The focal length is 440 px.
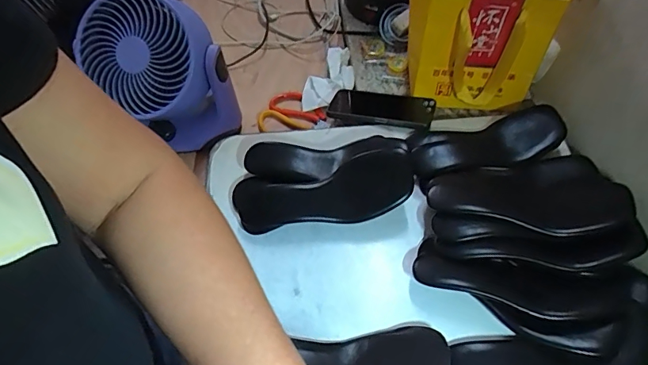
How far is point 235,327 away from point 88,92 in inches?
6.94

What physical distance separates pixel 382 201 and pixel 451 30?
0.255m

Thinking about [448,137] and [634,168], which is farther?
[448,137]

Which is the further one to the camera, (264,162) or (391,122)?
(391,122)

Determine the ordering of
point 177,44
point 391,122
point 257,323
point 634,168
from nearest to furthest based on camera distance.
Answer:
point 257,323, point 634,168, point 177,44, point 391,122

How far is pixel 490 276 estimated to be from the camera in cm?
49.1

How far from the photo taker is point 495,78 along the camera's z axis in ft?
2.164

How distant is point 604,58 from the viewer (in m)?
0.587

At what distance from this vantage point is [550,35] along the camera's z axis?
0.616 metres

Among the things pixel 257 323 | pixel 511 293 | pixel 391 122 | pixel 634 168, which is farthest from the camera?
pixel 391 122

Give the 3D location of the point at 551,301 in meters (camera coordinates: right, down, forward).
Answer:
(0.243, 0.127, 0.473)

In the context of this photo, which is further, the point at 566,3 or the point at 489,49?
the point at 489,49

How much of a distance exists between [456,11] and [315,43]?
35.0cm

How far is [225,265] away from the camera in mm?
302

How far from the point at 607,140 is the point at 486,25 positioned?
8.52 inches

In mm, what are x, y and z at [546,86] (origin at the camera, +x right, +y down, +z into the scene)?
(359, -156, 718)

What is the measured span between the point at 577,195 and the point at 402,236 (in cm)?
21.1

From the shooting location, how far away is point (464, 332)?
49.9 cm

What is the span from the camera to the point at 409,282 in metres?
0.539

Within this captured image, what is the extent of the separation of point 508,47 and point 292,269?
425 mm

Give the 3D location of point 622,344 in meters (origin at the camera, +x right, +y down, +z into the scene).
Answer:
(0.305, 0.166, 0.454)

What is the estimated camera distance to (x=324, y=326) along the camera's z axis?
1.681ft

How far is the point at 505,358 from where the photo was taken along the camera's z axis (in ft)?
1.537
